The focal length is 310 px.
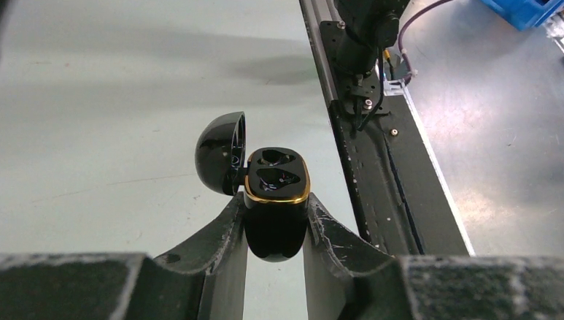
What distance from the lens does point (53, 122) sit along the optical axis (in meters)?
0.379

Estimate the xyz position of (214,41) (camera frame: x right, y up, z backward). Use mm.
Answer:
(-105, 184, -486)

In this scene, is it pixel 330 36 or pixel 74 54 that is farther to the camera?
pixel 330 36

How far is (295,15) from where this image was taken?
1.790 ft

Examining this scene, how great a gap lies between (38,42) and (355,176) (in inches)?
18.67

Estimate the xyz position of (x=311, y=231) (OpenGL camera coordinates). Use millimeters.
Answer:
(10, -23, -100)

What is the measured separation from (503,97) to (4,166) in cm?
70.7

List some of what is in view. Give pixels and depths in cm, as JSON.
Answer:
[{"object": "blue bin", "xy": [527, 1], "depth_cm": 58.6}, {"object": "black charging case", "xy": [276, 204], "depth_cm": 9.9}]

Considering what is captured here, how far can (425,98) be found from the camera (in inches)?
19.25

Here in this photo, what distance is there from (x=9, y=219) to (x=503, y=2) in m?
0.863

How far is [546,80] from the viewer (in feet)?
1.831

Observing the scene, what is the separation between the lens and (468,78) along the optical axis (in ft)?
1.732

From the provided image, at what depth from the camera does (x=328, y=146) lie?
0.421 m

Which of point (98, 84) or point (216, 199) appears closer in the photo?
point (216, 199)

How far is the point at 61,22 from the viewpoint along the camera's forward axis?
1.506 ft

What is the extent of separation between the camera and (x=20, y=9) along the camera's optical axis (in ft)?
1.510

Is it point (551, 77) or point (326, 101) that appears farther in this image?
point (551, 77)

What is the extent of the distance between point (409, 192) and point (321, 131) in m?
0.139
